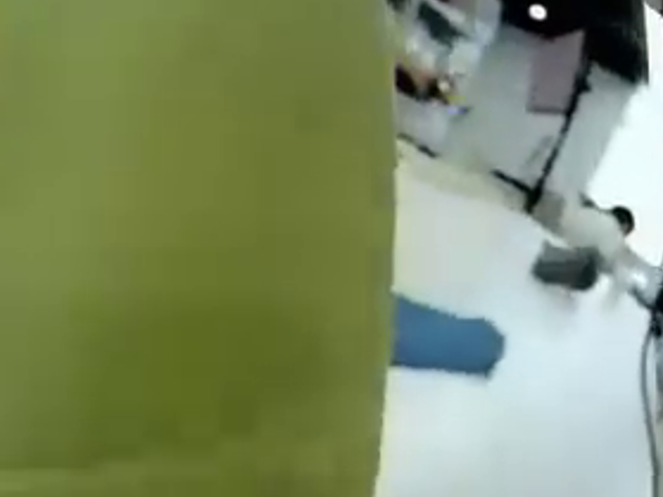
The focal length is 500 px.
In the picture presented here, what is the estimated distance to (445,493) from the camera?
0.759 ft

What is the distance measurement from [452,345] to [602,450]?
0.176m

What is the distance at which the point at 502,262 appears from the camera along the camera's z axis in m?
0.797

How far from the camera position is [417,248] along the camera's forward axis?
0.614 meters

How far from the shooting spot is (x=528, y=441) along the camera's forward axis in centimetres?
32.3

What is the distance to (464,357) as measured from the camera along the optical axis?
382mm

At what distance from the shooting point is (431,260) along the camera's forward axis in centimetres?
59.5

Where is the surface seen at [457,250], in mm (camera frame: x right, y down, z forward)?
(182, -3, 715)

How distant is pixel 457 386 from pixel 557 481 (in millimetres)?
100

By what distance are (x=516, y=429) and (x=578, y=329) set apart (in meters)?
0.445

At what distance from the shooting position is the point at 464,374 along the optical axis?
14.37 inches

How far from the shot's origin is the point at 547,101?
200.6 centimetres

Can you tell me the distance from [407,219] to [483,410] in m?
0.431

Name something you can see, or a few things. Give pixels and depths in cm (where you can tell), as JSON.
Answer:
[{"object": "blue cloth", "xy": [443, 341], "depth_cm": 39.1}, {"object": "yellow garment", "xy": [110, 243]}]

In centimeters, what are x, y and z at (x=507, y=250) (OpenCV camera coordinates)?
(34.0, -0.9, 93.1)
